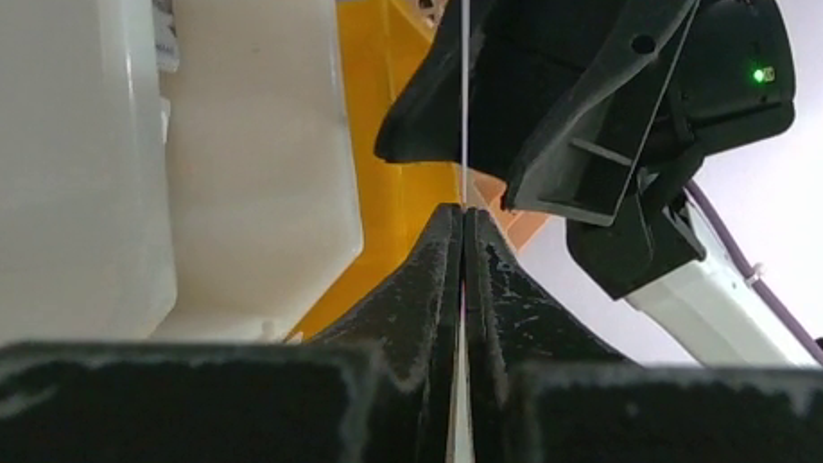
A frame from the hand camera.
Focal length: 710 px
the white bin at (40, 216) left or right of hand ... left
